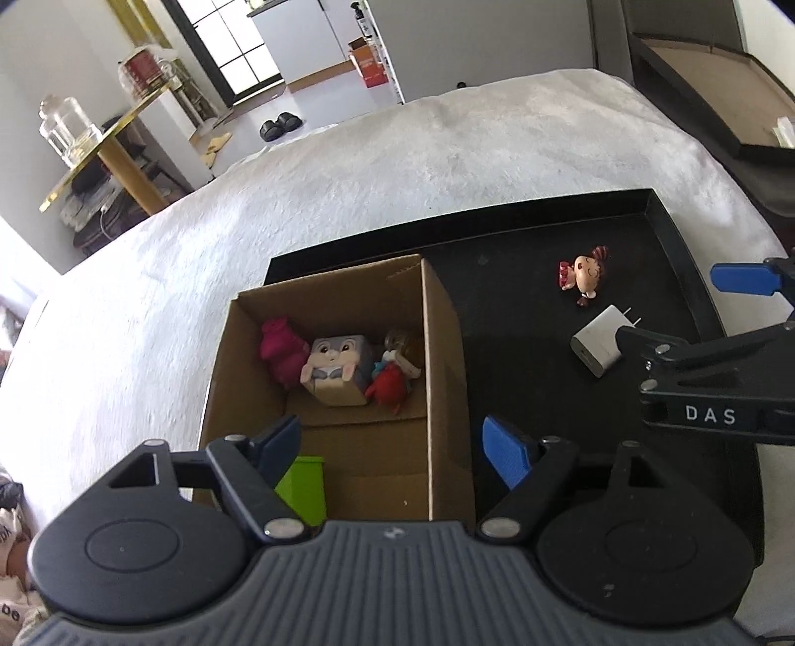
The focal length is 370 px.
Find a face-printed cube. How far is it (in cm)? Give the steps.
Pixel: (338, 368)
Edge pixels: (302, 370), (371, 370)
Size in pixels = 371 - 302 = 69 px
Physical size ≈ 5.0 cm
Depth = focal length × physical size / size in pixels = 370 × 5.0 / 69 = 26.8 cm
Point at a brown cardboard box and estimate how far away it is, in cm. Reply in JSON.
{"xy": [387, 467], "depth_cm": 24.5}
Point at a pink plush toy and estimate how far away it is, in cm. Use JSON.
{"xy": [285, 353], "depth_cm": 26.4}
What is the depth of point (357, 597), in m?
0.044
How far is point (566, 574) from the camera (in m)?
0.045
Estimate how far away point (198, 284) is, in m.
0.464
